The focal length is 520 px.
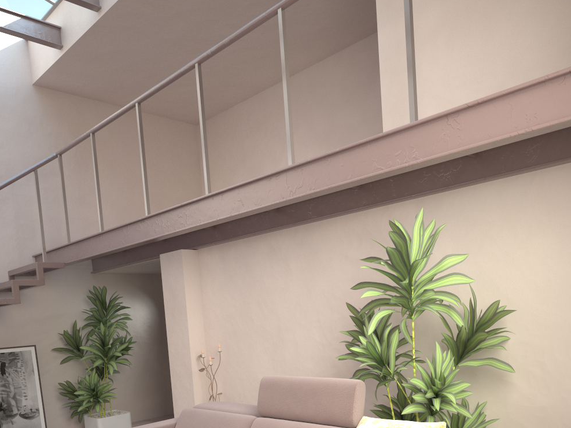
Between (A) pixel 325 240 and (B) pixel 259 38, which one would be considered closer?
(A) pixel 325 240

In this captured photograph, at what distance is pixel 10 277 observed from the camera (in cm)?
619

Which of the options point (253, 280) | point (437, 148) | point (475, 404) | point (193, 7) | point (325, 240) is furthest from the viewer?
point (193, 7)

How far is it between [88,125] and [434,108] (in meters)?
5.09

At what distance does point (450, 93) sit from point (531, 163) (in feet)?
2.59

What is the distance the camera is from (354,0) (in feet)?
18.7

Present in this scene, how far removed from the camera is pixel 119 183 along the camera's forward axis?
294 inches

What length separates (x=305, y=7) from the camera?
576 cm

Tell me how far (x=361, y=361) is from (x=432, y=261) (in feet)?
3.00

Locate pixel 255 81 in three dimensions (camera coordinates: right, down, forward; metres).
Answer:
(-0.37, -1.59, 7.26)

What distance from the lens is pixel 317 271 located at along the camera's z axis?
4.15 metres

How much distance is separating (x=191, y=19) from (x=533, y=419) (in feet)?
15.9

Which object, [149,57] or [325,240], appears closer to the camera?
[325,240]

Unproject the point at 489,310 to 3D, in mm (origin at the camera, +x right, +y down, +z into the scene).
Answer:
(1151, 528, 2891)

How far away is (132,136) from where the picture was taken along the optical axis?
7.77 meters

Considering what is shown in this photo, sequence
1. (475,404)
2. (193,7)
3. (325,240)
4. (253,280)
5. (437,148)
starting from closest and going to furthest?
(437,148) → (475,404) → (325,240) → (253,280) → (193,7)

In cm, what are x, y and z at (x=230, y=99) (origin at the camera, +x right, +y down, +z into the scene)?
(-73, -147, 775)

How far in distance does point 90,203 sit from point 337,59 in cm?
352

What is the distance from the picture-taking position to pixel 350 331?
318 centimetres

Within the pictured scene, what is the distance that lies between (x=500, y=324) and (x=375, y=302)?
2.67ft

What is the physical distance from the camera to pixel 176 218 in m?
4.32

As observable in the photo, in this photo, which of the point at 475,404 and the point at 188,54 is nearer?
the point at 475,404

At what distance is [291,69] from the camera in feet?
22.9
